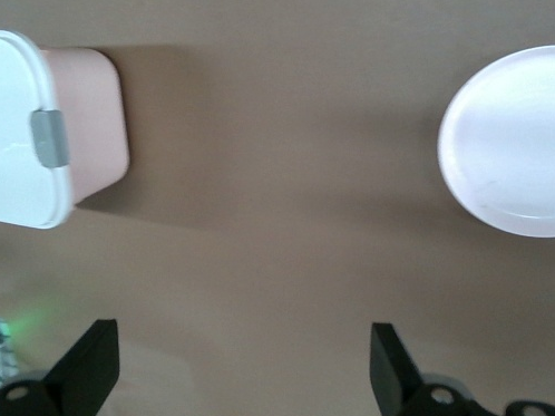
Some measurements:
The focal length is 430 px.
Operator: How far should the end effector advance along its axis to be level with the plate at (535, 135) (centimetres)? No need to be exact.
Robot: 26 centimetres.
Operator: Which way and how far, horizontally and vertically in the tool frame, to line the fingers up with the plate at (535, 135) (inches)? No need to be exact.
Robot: Right 10 inches, then up 3 inches.
